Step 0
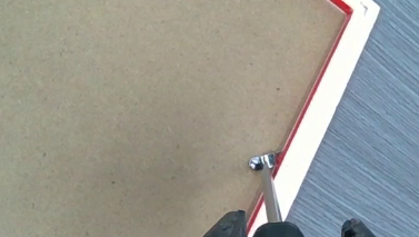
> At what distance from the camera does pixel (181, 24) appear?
27.1 cm
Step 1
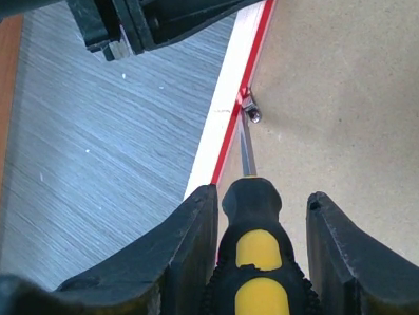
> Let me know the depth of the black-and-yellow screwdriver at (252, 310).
10.2 cm
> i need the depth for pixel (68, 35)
36.4 cm
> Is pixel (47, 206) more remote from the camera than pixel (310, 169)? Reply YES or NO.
YES
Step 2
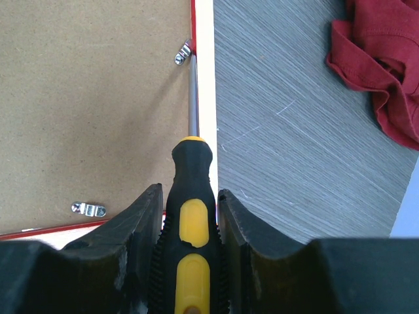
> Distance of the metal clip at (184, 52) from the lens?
22.2 cm
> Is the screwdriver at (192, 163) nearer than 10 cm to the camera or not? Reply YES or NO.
NO
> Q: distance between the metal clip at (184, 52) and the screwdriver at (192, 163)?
12.3 cm
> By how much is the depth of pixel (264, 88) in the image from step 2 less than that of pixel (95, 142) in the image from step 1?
9.4 cm
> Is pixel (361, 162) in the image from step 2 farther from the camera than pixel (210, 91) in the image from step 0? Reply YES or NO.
YES
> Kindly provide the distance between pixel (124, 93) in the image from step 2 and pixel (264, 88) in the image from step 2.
13.3 cm
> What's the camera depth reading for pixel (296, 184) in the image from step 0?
26.5 cm
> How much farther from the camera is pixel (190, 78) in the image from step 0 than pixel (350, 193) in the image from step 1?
3.5 cm
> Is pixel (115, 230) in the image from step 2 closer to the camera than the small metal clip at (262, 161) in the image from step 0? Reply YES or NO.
YES
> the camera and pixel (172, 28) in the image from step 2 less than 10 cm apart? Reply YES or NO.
NO
